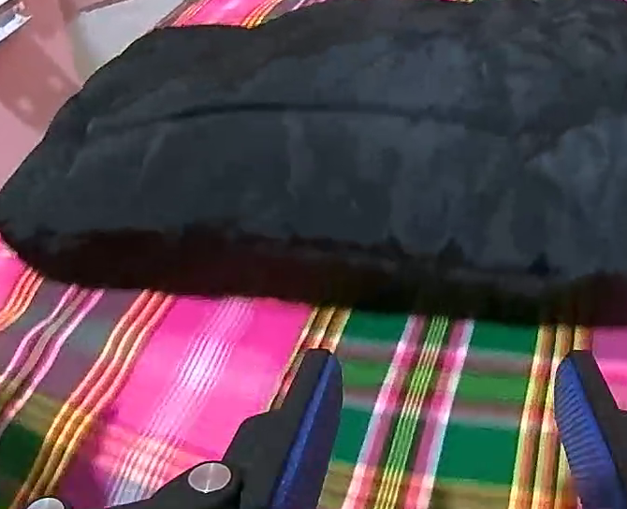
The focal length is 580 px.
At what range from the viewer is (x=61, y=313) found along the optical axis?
405 millimetres

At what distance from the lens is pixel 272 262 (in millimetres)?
320

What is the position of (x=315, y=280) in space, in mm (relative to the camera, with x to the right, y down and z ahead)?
(1, 14, 319)

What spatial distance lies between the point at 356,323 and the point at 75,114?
1.010ft

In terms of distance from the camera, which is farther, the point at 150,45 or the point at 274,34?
the point at 150,45

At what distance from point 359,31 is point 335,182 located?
130 mm

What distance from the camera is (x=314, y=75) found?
329 mm

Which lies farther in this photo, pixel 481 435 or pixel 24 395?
pixel 24 395

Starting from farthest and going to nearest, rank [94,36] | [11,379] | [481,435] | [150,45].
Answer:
[94,36], [150,45], [11,379], [481,435]

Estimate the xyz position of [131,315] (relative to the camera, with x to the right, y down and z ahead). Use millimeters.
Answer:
(-128, 43, 387)

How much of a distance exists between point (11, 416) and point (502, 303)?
1.039ft

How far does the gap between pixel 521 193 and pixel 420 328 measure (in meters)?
0.101

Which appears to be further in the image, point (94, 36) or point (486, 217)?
point (94, 36)

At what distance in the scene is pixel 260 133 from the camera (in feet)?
1.046

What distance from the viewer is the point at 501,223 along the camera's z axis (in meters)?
0.259

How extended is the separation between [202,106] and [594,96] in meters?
0.235

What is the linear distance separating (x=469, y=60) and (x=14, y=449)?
369mm

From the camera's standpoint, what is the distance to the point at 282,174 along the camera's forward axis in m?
0.309

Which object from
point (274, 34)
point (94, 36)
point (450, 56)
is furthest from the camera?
point (94, 36)

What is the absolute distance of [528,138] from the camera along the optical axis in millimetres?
271

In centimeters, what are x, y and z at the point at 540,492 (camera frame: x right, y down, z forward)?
(9.6, 10.9, 22.8)

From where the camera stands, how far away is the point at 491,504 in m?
0.231

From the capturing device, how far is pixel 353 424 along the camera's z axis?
0.933ft
